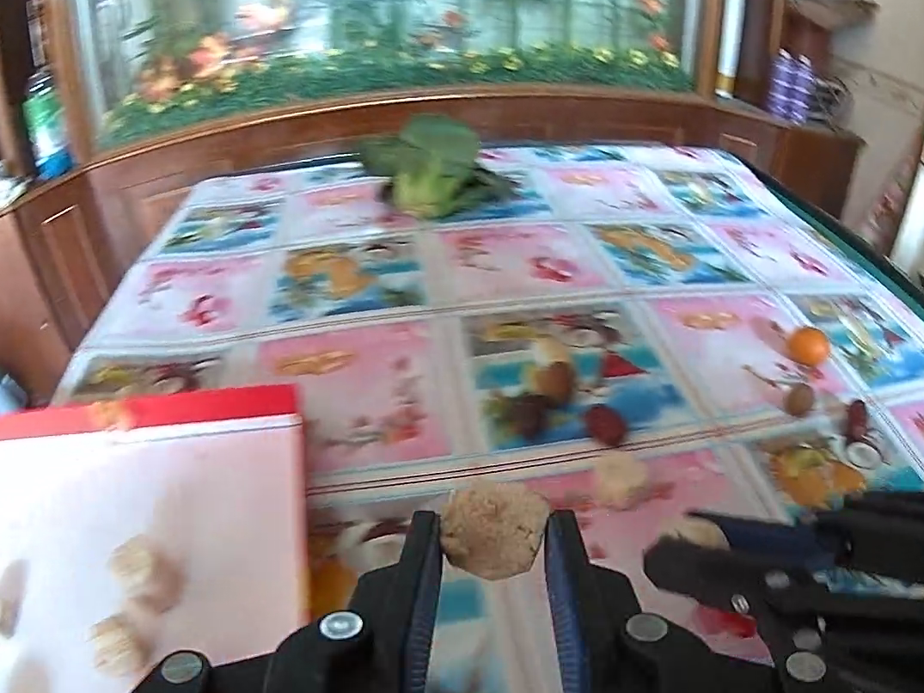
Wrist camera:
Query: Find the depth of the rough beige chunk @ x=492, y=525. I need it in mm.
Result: 115 millimetres.
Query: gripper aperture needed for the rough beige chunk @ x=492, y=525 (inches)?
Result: 0.9 inches.
